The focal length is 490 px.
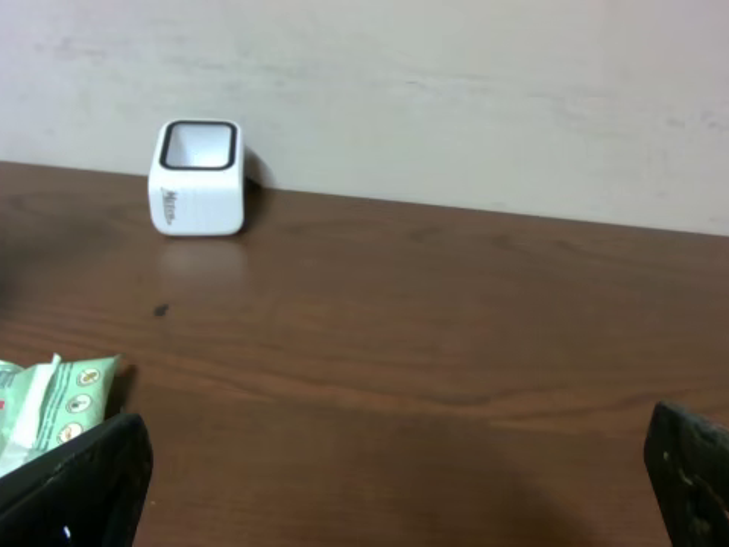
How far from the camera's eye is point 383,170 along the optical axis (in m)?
0.600

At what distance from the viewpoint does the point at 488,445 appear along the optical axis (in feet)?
0.984

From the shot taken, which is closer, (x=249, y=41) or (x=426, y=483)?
(x=426, y=483)

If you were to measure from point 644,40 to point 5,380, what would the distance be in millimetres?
618

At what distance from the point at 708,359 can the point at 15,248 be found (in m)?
0.613

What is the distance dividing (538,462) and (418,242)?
281 mm

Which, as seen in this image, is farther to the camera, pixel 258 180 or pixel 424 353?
pixel 258 180

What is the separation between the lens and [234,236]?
511mm

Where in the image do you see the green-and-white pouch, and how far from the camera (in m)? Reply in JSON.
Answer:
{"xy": [6, 418], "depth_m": 0.269}

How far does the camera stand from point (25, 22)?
561 mm

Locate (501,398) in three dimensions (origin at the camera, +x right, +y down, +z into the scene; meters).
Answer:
(0.095, 0.086, 0.335)

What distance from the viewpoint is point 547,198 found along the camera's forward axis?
23.31 inches

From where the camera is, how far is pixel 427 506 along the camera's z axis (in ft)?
0.867

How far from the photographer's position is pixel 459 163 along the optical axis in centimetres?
58.2

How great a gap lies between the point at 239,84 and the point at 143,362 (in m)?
0.352

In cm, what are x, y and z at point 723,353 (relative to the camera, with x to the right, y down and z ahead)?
(29.8, 6.6, 39.1)

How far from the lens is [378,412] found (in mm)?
320

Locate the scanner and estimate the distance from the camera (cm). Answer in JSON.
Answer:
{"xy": [196, 180], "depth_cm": 47.7}

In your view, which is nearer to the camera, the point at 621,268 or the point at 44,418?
the point at 44,418
